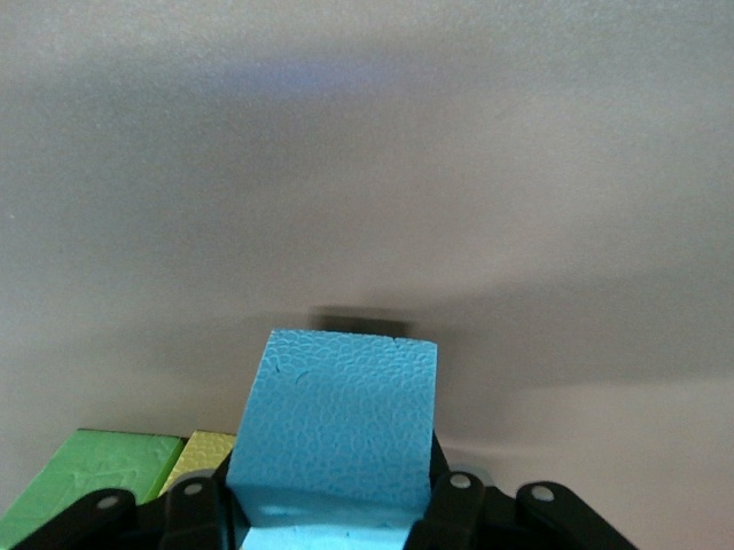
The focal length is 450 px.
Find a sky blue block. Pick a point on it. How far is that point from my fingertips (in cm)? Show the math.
Where the fingertips would meet: pixel (340, 438), depth ≈ 16.4 cm
Sky blue block: pixel (333, 452), depth ≈ 12.1 cm
Ahead = object depth - fingertip depth = 12.1 - 16.4 = -4.3 cm
Right of the fingertips ≈ 0.1 cm
Down from the fingertips ≈ -1.2 cm
Straight-line distance = √(ahead² + right² + down²) = √((-4.3)² + 0.1² + (-1.2)²) = 4.5 cm
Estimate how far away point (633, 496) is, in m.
0.21
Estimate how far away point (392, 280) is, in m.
0.17
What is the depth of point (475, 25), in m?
0.12
